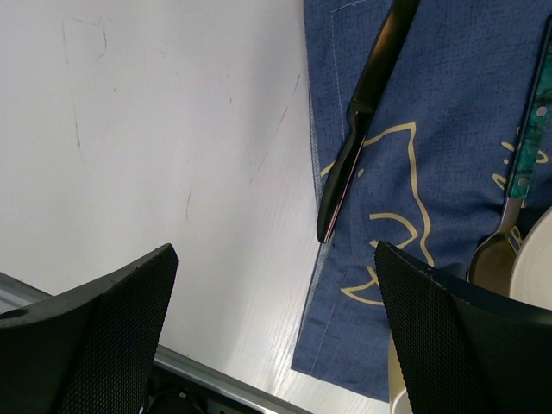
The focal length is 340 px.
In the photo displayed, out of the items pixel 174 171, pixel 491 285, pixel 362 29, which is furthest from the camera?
pixel 174 171

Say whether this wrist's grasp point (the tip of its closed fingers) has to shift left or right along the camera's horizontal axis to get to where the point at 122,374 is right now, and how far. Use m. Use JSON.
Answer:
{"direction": "left", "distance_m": 0.044}

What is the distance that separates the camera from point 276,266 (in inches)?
12.49

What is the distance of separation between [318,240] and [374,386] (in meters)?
0.164

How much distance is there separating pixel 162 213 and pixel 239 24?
182 mm

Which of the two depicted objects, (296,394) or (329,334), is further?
(296,394)

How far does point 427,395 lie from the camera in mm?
99

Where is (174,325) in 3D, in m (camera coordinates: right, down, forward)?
(-0.117, 0.130, 0.377)

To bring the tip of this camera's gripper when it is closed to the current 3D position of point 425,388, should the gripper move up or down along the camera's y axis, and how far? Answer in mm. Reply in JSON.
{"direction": "down", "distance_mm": 36}

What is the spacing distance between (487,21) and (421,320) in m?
0.211

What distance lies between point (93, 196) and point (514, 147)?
14.62 inches

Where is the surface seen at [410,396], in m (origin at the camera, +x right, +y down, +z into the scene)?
(0.044, 0.063, 0.113)

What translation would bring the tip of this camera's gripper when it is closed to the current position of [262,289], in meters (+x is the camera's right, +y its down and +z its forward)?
(-0.014, 0.060, 0.181)

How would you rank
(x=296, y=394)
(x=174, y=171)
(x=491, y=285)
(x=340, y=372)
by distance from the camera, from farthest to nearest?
(x=296, y=394)
(x=340, y=372)
(x=174, y=171)
(x=491, y=285)

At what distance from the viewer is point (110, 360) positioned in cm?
9.1

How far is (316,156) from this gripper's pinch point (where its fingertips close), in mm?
141

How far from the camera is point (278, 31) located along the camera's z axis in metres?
0.247

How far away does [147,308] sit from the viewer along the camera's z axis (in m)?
0.115

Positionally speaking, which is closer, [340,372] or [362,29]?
[362,29]

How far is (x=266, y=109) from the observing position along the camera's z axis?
0.883ft

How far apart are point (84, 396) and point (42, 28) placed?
33.5cm

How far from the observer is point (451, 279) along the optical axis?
0.100 metres

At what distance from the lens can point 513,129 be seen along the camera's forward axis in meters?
0.229

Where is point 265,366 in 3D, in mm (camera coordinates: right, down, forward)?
(-15, 170, 365)

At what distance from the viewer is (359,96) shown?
0.802ft
